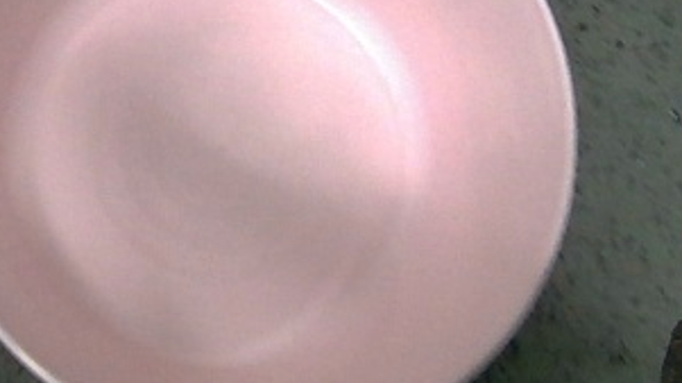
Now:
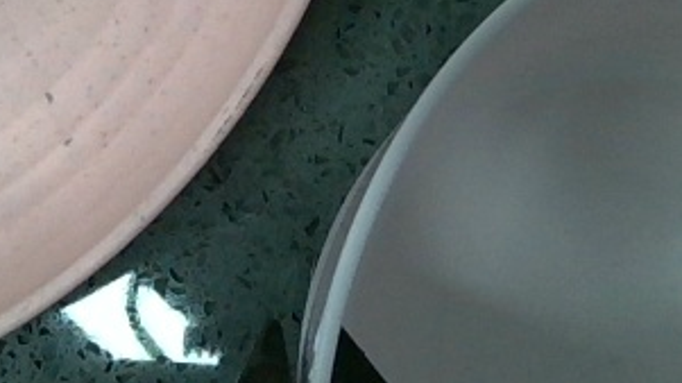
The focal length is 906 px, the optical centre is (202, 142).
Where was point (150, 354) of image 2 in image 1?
out of view
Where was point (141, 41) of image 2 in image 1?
out of view
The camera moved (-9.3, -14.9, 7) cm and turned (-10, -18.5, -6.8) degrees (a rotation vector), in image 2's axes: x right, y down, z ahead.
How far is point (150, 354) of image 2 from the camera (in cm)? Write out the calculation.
Match in image 1: out of view, so can't triangulate
Depth by eye ≈ 15.7 cm
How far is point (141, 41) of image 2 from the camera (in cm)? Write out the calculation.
Match in image 1: out of view, so can't triangulate
Depth by eye ≈ 15.0 cm
